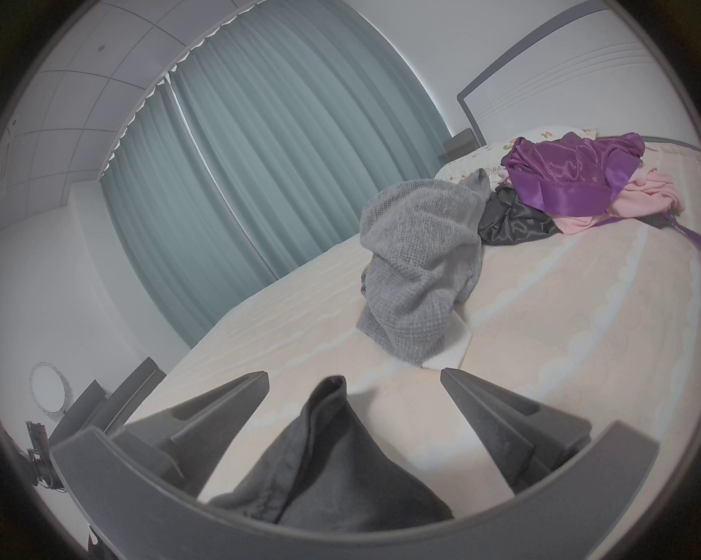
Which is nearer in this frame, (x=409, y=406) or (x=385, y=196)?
(x=409, y=406)

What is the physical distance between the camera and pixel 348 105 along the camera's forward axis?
1053mm

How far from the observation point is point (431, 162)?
1.224 metres

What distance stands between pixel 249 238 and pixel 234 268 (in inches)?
11.34

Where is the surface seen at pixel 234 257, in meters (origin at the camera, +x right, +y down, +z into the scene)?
(-0.921, -0.183, 1.366)

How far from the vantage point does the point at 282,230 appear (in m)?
1.318

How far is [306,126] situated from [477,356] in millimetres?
1548

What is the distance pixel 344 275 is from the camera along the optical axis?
44.7 centimetres

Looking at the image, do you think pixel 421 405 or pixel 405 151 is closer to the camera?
pixel 421 405

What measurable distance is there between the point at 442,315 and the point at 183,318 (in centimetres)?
240.1

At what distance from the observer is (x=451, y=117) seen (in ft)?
3.138

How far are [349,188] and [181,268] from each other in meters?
1.657

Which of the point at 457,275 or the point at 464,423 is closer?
the point at 464,423

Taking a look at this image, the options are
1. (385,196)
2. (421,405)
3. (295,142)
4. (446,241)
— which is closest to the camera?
(421,405)

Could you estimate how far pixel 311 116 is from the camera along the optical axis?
1060 mm

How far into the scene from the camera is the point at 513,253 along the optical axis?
0.178 metres

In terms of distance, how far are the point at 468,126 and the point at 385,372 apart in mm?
1470

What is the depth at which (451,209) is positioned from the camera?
0.200m

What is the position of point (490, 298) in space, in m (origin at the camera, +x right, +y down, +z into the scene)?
(0.130, 0.017, 0.149)

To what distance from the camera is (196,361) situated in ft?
1.663

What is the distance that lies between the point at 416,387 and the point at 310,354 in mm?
147

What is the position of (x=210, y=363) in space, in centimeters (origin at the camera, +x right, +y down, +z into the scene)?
(-37.3, 22.3, 40.7)

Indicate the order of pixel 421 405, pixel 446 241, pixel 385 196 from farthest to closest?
1. pixel 385 196
2. pixel 446 241
3. pixel 421 405
